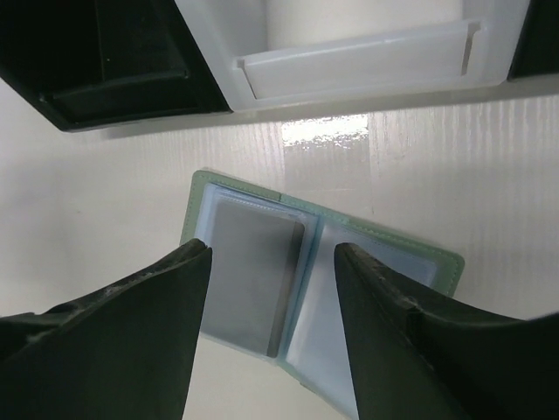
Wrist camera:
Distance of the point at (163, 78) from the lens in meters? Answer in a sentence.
It's about 0.167 m away.
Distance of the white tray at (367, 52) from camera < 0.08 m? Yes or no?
No
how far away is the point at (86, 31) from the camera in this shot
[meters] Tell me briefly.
Maybe 0.218 m.
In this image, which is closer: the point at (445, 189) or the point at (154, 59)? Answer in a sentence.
The point at (445, 189) is in front.
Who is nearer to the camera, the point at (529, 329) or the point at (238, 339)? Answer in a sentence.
The point at (529, 329) is in front.
